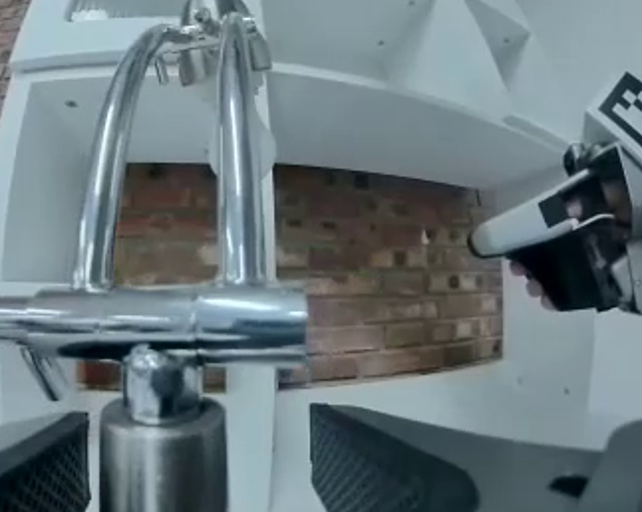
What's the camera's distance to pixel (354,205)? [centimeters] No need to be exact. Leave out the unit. 70
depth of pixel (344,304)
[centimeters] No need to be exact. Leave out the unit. 66
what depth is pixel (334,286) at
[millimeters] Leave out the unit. 652
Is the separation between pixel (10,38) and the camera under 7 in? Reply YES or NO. NO
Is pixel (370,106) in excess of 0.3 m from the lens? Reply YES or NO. YES
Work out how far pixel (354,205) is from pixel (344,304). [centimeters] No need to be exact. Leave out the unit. 22
